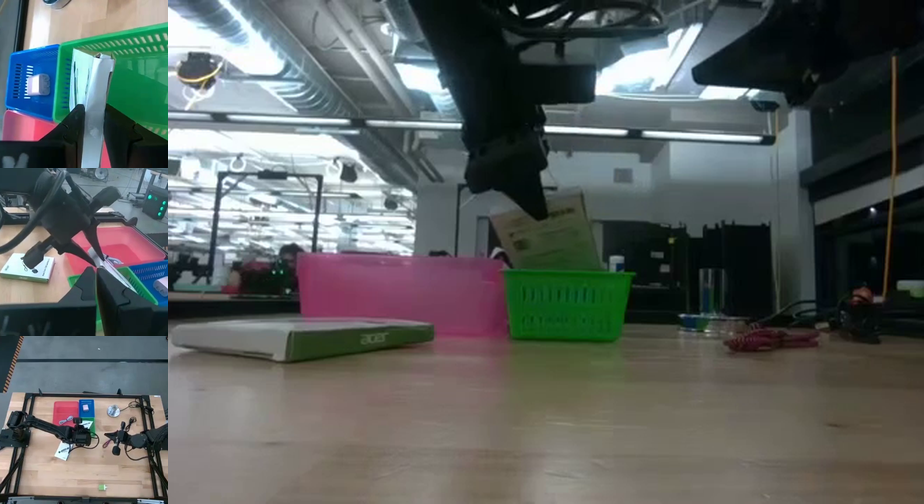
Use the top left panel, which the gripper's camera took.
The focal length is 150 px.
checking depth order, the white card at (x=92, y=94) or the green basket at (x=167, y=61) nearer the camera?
white card
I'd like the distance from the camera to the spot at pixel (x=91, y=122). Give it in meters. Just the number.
0.091
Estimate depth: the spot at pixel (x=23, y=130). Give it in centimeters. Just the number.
31.0
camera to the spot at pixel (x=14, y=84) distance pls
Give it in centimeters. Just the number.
31.0
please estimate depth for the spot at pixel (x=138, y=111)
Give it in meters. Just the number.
0.198
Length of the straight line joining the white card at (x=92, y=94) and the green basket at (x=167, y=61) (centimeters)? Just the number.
13.8
